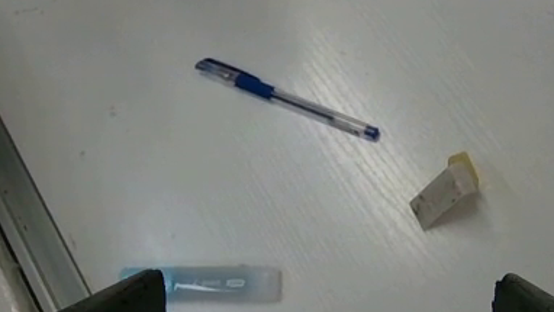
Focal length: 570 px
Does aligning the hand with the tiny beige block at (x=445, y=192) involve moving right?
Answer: Yes
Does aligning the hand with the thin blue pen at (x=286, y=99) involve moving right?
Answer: No
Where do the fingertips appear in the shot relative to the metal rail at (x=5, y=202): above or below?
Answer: Below
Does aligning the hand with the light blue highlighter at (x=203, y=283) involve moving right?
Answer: No
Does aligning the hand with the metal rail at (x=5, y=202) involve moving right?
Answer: No
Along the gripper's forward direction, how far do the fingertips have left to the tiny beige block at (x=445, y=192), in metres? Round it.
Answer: ~0.15 m
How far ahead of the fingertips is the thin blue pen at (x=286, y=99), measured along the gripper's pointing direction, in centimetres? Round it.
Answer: ~25 cm
